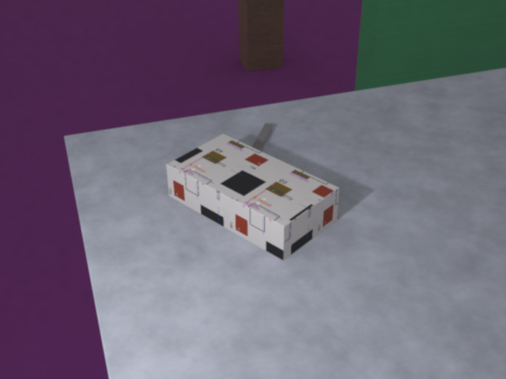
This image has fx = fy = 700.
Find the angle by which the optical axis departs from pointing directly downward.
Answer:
55°.
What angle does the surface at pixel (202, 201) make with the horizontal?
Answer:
90°.
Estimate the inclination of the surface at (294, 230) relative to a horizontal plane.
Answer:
90°.
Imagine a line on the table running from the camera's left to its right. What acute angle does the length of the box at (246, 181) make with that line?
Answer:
42°.
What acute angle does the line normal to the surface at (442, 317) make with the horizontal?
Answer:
90°.
